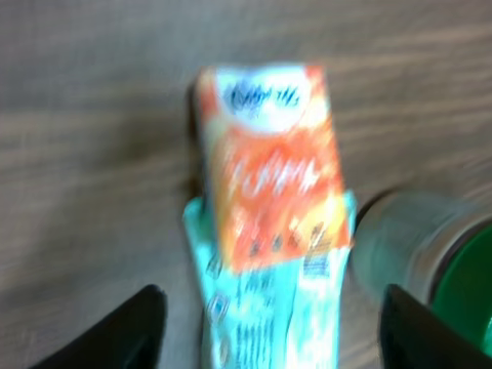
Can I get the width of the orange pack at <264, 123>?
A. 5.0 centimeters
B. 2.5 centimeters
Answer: A. 5.0 centimeters
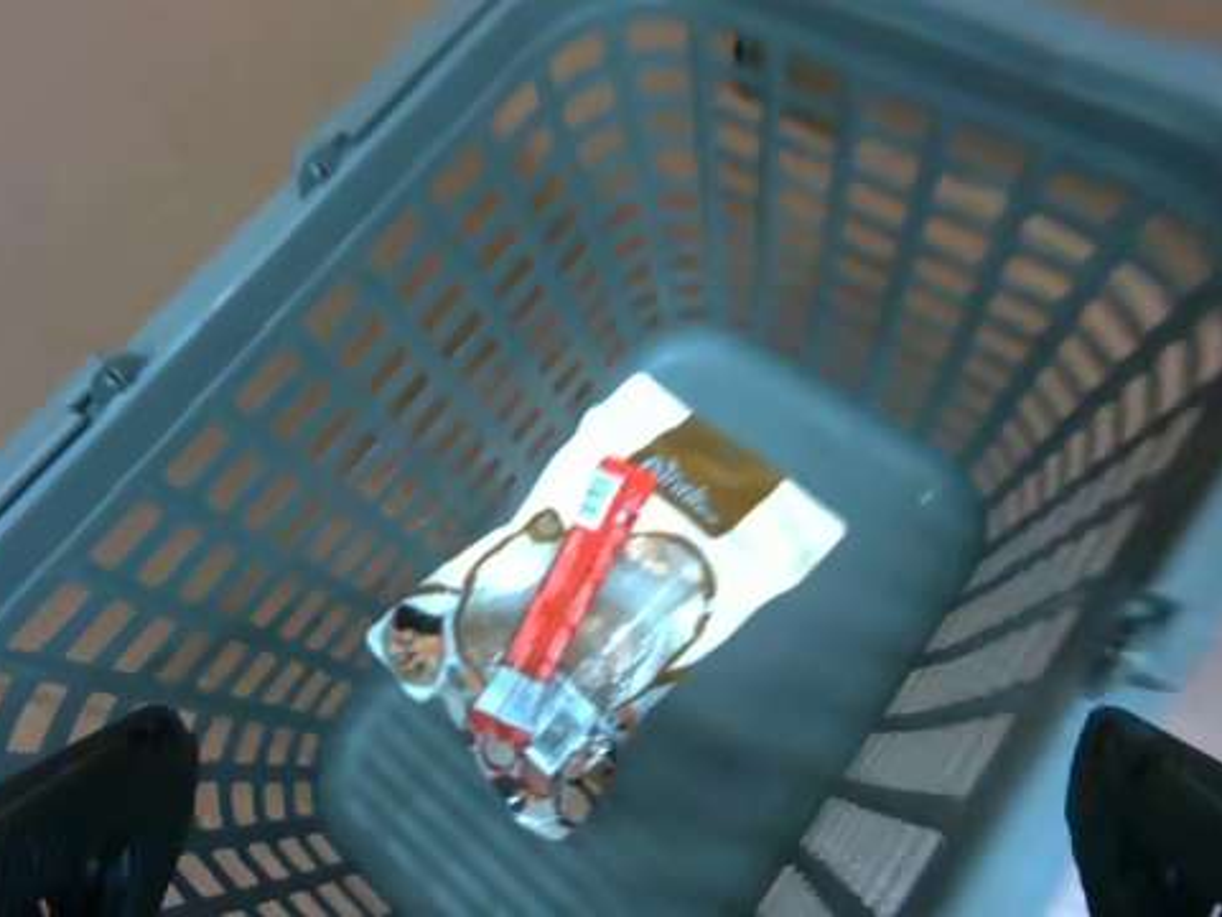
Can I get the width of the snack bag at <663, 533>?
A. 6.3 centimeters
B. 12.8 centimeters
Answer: B. 12.8 centimeters
